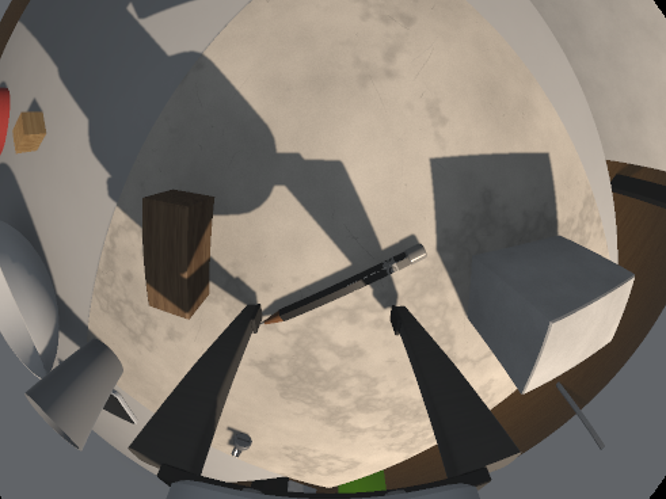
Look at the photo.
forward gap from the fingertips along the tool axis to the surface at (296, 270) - 6 millimetres
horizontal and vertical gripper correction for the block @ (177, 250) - 71 millimetres left; 48 millimetres up
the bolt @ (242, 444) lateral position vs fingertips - 85 millimetres left
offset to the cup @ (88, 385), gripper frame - 209 millimetres left; 74 millimetres down; 45 millimetres back
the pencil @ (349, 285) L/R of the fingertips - Right
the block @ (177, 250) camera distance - 107 millimetres
